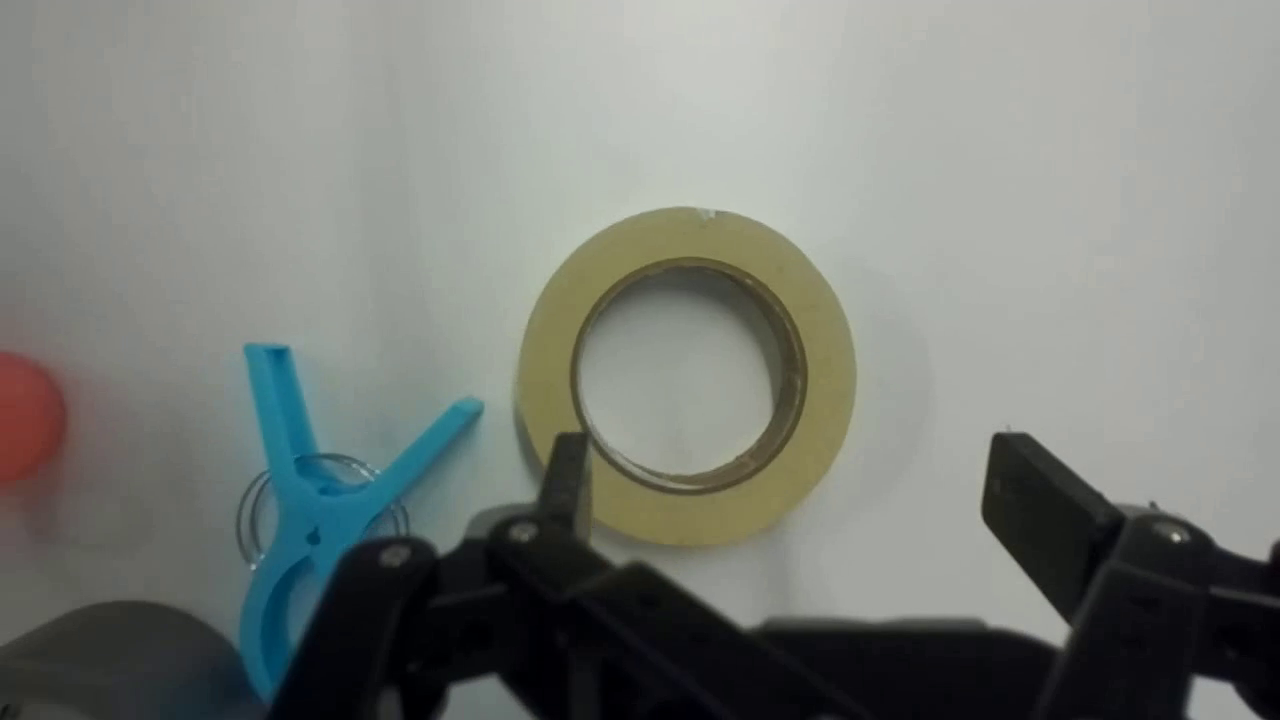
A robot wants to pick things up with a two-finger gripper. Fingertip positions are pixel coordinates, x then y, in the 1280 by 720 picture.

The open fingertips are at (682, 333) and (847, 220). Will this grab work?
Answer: Yes

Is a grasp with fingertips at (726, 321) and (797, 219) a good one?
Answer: Yes

